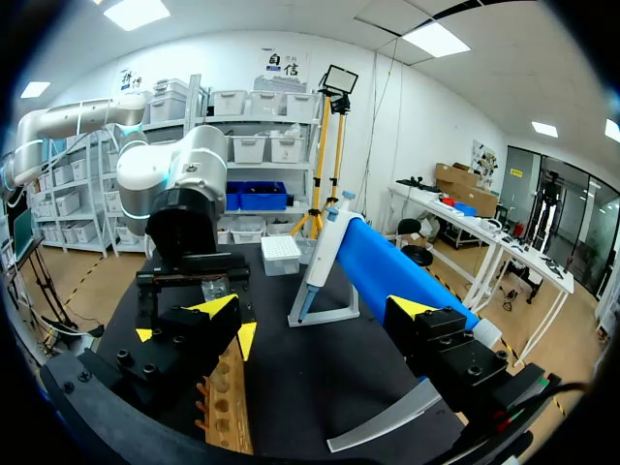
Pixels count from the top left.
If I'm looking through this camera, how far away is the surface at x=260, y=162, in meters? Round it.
approx. 1.63 meters
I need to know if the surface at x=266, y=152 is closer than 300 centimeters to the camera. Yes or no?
yes
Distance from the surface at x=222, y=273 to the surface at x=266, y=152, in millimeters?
approx. 1679 millimeters
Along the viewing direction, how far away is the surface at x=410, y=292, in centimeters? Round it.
approx. 16 centimeters
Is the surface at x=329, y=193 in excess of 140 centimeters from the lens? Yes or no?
yes
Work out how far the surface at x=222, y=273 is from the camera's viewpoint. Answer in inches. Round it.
approx. 8 inches
